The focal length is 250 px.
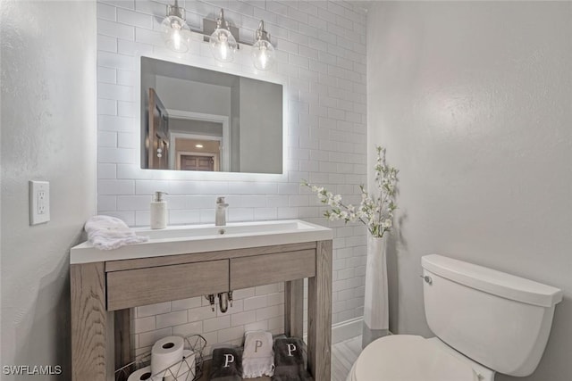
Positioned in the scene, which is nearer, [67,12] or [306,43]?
[67,12]

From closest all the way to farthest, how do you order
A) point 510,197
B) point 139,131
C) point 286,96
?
point 510,197 < point 139,131 < point 286,96

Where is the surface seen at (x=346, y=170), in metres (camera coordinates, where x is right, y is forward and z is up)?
(0.46, 1.88, 0.15)

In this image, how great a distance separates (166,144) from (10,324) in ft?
3.34

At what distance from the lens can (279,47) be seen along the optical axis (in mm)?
1663

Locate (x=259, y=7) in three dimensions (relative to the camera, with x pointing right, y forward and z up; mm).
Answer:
(-172, 1600, 1195)

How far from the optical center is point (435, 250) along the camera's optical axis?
56.4 inches

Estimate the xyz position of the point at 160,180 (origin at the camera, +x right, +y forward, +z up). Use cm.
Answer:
(-70, 137, 5)

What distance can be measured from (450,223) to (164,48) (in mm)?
1865

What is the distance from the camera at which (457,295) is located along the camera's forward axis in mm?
1116

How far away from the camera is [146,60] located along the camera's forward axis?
4.41 feet

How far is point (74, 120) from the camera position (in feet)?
3.09

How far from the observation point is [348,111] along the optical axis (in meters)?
1.89

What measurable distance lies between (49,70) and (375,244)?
5.65 ft

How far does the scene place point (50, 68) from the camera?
750mm

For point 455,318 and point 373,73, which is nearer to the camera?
point 455,318

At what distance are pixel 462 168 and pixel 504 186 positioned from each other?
21 cm

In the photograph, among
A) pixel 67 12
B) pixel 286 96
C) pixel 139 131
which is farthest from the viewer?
pixel 286 96

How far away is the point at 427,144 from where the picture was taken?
1478mm

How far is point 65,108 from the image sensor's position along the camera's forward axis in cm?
86

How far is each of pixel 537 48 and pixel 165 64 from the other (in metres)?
1.76

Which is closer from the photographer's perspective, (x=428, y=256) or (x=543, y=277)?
(x=543, y=277)

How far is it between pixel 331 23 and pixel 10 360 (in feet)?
7.46
